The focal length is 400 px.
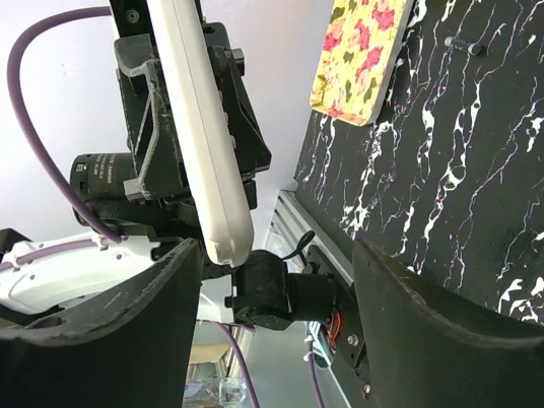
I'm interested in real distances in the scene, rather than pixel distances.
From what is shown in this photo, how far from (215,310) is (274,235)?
1.107ft

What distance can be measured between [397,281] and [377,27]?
1.658 feet

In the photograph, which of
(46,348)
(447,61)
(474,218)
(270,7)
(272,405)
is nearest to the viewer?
(46,348)

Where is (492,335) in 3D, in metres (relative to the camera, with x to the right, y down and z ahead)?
(0.034, 0.020, 0.060)

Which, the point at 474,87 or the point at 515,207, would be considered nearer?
the point at 515,207

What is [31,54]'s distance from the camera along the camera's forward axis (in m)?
0.621

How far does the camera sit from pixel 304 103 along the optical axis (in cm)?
72.2

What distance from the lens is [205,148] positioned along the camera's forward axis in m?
0.124

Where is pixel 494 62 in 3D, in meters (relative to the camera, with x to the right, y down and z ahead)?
(0.195, -0.124, 0.337)

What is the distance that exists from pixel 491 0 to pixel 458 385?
396 mm

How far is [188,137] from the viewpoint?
12.6 cm

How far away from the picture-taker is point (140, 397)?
0.275 feet

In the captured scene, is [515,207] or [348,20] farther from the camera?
[348,20]

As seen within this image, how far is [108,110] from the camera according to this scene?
0.672 metres

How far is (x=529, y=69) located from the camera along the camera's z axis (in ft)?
0.998

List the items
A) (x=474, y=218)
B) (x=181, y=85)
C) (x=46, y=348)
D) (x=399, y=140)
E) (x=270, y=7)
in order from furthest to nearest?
(x=270, y=7) → (x=399, y=140) → (x=474, y=218) → (x=181, y=85) → (x=46, y=348)

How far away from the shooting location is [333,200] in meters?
0.591

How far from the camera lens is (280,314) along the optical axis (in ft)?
1.554

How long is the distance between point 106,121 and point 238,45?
0.848 feet

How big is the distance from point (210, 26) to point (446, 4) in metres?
0.295

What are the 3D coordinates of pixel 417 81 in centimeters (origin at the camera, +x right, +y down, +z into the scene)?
(16.3, -13.7, 43.7)

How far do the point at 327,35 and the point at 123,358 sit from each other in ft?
2.180
